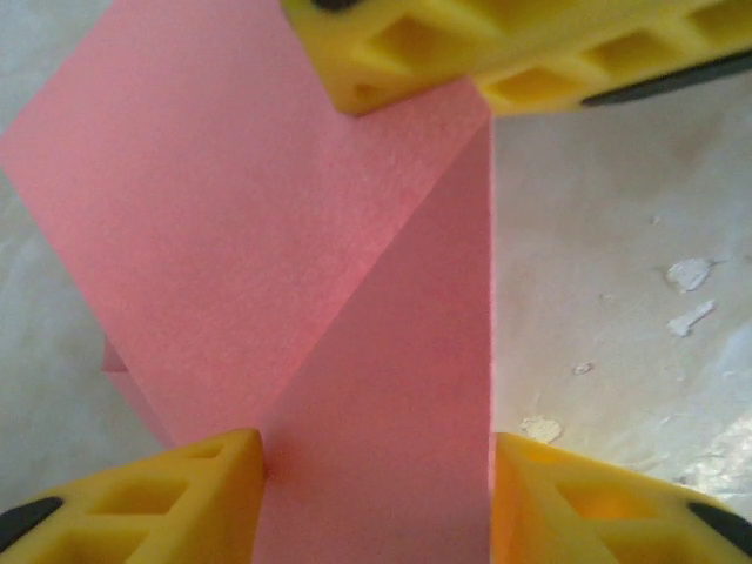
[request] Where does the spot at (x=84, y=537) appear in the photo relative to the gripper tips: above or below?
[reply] below
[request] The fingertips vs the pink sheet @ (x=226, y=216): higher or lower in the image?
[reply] lower
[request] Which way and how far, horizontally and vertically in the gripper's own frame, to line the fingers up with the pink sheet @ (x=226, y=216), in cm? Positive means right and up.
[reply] [-3.1, 4.2]
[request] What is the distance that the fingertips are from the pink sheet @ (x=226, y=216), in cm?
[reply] 5.8
